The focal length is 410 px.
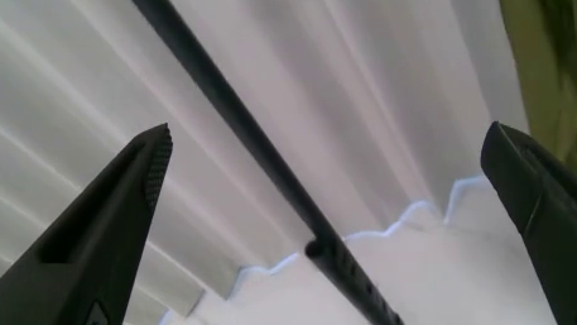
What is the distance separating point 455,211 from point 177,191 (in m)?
0.84

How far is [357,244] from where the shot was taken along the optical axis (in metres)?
1.35

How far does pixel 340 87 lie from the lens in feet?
3.46

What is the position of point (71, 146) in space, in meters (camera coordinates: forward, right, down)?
(1.061, -0.559, -0.043)

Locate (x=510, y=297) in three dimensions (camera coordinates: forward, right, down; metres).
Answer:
(1.012, 0.551, 0.334)

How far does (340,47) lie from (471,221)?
65.8cm

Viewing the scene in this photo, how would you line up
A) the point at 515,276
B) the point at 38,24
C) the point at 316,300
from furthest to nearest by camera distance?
the point at 316,300
the point at 515,276
the point at 38,24

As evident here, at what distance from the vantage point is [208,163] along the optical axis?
1.12 m

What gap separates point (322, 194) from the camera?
1.28m

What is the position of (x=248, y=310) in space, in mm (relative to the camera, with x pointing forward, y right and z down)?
(1412, -135, 501)

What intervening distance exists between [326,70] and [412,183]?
46.7 cm

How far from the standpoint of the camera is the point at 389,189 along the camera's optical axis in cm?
127.1

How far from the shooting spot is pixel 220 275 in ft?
4.73

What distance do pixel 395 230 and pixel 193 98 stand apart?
0.76m

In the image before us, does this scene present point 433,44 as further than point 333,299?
No

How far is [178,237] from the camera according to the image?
1.33 metres

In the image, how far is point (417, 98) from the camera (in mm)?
1093

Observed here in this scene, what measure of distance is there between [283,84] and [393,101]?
28.7 cm

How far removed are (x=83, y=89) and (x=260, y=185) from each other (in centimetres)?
50.4

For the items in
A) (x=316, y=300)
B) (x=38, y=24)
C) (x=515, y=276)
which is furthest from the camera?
(x=316, y=300)

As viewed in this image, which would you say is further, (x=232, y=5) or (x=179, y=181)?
(x=179, y=181)

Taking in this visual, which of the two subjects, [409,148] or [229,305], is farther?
[229,305]

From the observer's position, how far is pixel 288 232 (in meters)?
1.27
